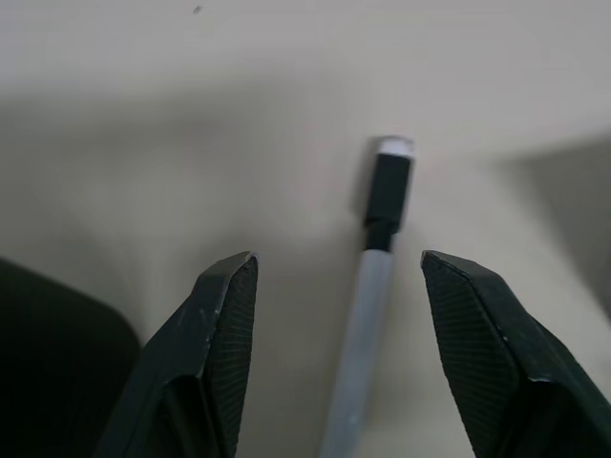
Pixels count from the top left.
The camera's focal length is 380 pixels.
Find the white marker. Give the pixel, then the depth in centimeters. (368, 323), 11.2 centimetres
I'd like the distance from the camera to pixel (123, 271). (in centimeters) 13.2
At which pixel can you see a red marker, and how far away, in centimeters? No red marker in this image.
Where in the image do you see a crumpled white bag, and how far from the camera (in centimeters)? Not in this picture.
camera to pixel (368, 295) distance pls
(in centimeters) 11.6
